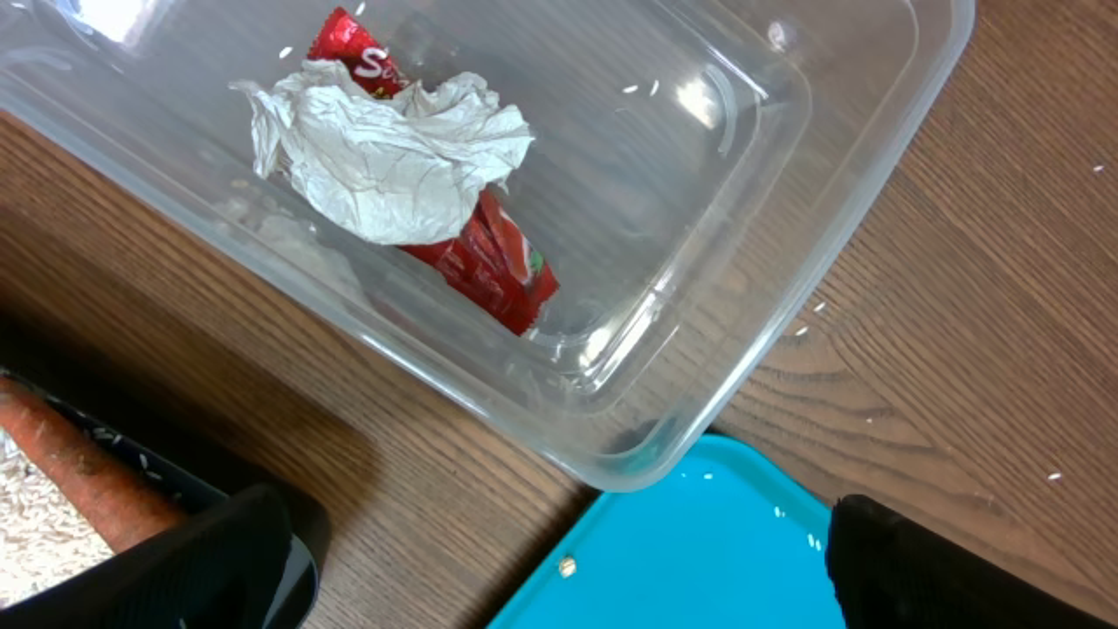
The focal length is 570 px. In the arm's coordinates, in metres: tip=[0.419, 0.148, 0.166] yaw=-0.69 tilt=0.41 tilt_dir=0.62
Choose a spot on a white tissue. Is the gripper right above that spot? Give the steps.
White tissue: pixel (393, 163)
Spot straight below the gripper: (529, 410)
Offset right in the picture ≈ -0.047 m
Offset up in the picture ≈ 0.081 m
Picture right, in the arm's axes = (cos(yaw), sin(yaw)) = (cos(-0.69), sin(-0.69)) = (0.771, -0.637)
Picture up, in the arm's axes = (-sin(yaw), cos(yaw)) = (0.637, 0.771)
Move = offset right × picture right + offset up × picture up = -0.047 × (0.771, -0.637) + 0.081 × (0.637, 0.771) = (0.015, 0.092) m
New position = tip + move = (0.419, 0.148) + (0.015, 0.092) = (0.434, 0.240) m
Length of the move = √(0.015² + 0.092²) = 0.093 m
Lined up (within 0.02 m)? 0.093 ≥ 0.02, so no
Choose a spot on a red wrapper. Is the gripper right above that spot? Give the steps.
Red wrapper: pixel (491, 264)
Spot straight below the gripper: (529, 410)
Offset right in the picture ≈ -0.013 m
Offset up in the picture ≈ 0.047 m
Picture right, in the arm's axes = (cos(yaw), sin(yaw)) = (cos(-0.69), sin(-0.69)) = (0.771, -0.637)
Picture up, in the arm's axes = (-sin(yaw), cos(yaw)) = (0.637, 0.771)
Move = offset right × picture right + offset up × picture up = -0.013 × (0.771, -0.637) + 0.047 × (0.637, 0.771) = (0.020, 0.045) m
New position = tip + move = (0.419, 0.148) + (0.020, 0.045) = (0.439, 0.193) m
Length of the move = √(0.020² + 0.045²) = 0.049 m
Lined up (within 0.02 m)? 0.049 ≥ 0.02, so no
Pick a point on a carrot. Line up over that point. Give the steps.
Carrot: pixel (130, 514)
Spot straight below the gripper: (529, 410)
Offset right in the picture ≈ -0.157 m
Offset up in the picture ≈ -0.056 m
Picture right, in the arm's axes = (cos(yaw), sin(yaw)) = (cos(-0.69), sin(-0.69)) = (0.771, -0.637)
Picture up, in the arm's axes = (-sin(yaw), cos(yaw)) = (0.637, 0.771)
Move = offset right × picture right + offset up × picture up = -0.157 × (0.771, -0.637) + (-0.056) × (0.637, 0.771) = (-0.157, 0.057) m
New position = tip + move = (0.419, 0.148) + (-0.157, 0.057) = (0.262, 0.205) m
Length of the move = √((-0.157)² + 0.057²) = 0.167 m
Lined up to begin with (within 0.02 m)? 0.167 ≥ 0.02, so no
